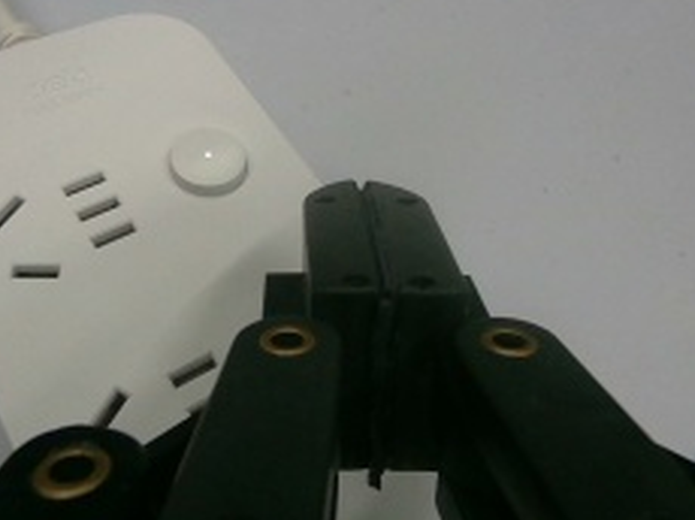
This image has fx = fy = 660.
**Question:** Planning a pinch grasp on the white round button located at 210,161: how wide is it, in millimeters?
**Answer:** 14 millimeters

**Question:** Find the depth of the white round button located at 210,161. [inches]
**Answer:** 4.9 inches

